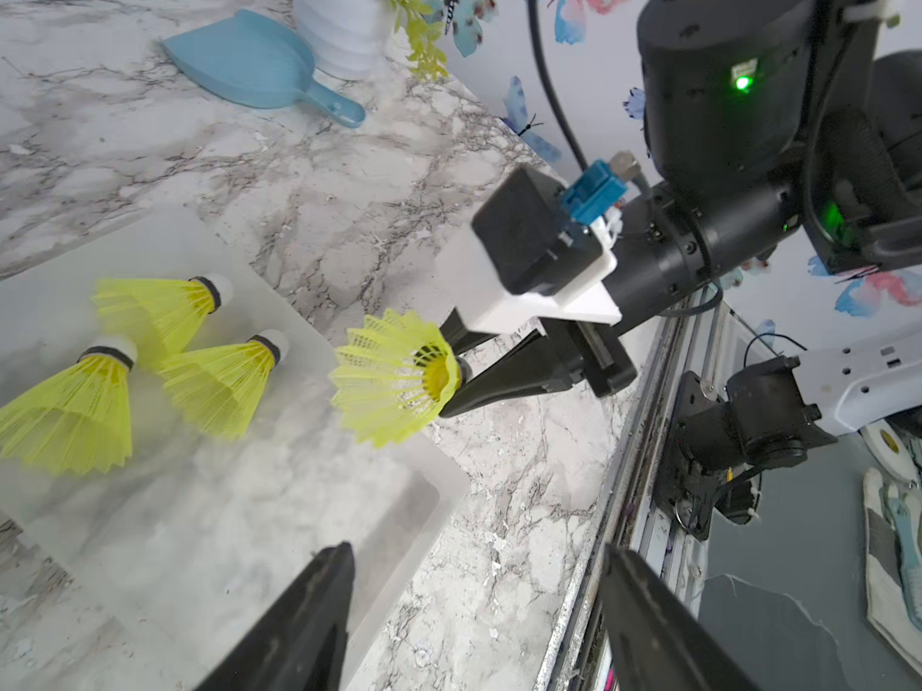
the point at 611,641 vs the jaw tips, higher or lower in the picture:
Lower.
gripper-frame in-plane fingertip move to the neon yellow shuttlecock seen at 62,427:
Left by 0.24 metres / down by 0.06 metres.
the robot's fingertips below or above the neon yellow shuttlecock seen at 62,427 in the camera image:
Below.
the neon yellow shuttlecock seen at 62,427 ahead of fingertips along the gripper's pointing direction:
0.13 metres.
